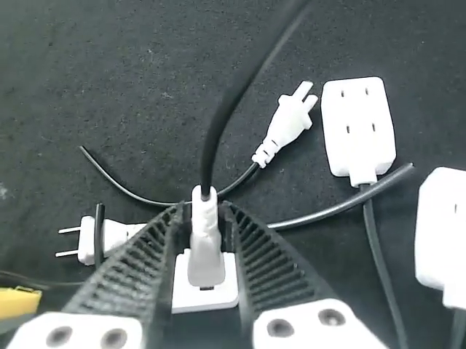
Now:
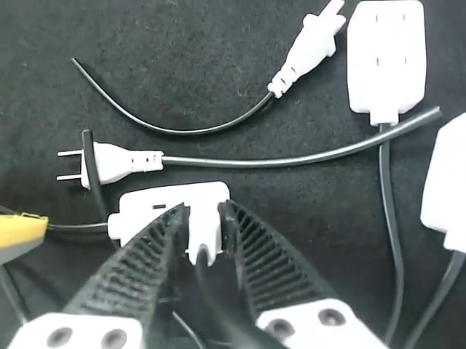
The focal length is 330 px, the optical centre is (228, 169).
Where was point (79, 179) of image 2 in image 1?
[76, 254]
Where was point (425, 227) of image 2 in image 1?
[422, 285]
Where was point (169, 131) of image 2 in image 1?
[163, 204]
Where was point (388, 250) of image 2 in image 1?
[387, 313]
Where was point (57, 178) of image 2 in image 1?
[56, 255]
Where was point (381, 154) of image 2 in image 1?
[365, 213]
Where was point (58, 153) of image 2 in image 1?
[59, 231]
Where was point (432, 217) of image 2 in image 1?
[424, 273]
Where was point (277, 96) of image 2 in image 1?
[262, 166]
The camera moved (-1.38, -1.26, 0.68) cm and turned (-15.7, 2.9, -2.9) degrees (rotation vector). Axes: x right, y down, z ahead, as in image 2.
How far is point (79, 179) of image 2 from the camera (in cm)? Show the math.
In image 1: (76, 254)
Lens distortion: small
With the camera's turn undone = (76, 254) rotated by (15.7, -2.9, 2.9) degrees = (58, 155)
Shift in y = 155 - 179 = -24 px
Pixels from centre = 155 - 169 = -14 px
Depth = (focal length * move down - pixels from centre * move ahead) / shift = (330 * (-1.26) - (-14) * 0.68) / (-24) = (-415.8 - (-9.52)) / (-24) = -406.28 / (-24) = 16.9 cm
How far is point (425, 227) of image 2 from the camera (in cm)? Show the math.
In image 1: (422, 285)
Lens distortion: small
With the camera's turn undone = (422, 285) rotated by (15.7, -2.9, 2.9) degrees = (387, 197)
Shift in x = 387 - 425 = -38 px
Pixels from centre = 387 - 228 = 159 px
Depth = (focal length * move right - pixels from centre * move ahead) / shift = (330 * (-1.38) - 159 * 0.68) / (-38) = (-455.4 - 108.12) / (-38) = -563.52 / (-38) = 14.8 cm
